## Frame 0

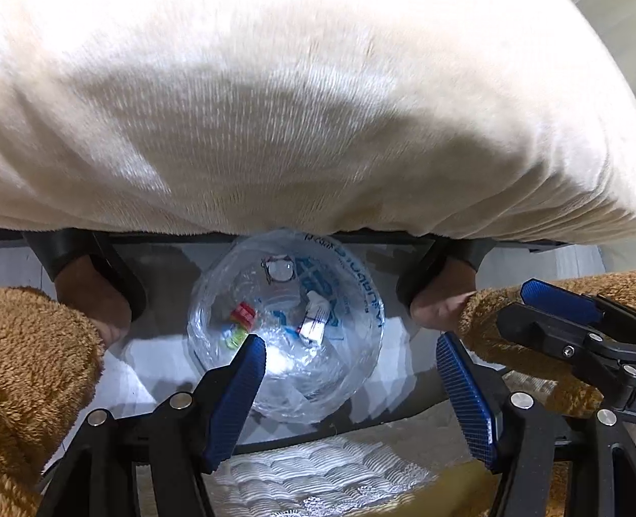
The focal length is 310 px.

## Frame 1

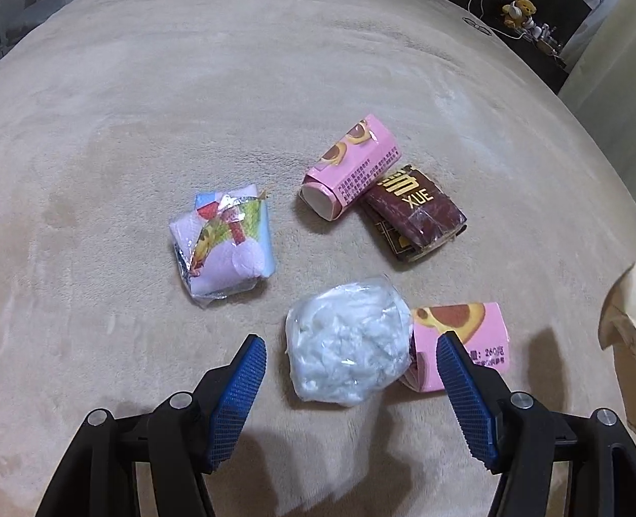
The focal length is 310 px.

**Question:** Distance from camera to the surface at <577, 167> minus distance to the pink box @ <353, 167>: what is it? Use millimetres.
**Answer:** About 236 millimeters

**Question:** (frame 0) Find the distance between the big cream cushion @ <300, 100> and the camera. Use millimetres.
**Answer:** About 93 millimeters

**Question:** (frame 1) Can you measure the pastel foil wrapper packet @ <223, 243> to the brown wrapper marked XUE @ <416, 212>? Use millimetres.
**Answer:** About 108 millimeters

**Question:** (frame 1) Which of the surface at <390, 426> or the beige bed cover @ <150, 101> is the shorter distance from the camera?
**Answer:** The surface at <390, 426>

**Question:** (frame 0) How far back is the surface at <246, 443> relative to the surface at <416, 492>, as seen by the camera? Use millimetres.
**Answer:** About 211 millimeters

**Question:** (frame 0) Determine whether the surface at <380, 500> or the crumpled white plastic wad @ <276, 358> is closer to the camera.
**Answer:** The surface at <380, 500>

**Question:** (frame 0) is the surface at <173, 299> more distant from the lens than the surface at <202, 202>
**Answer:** Yes

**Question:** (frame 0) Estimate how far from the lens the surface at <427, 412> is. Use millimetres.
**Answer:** About 463 millimeters

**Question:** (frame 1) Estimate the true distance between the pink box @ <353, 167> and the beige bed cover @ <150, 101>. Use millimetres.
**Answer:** About 164 millimeters

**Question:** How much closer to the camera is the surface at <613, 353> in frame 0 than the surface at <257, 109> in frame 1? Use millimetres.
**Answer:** 131 millimeters

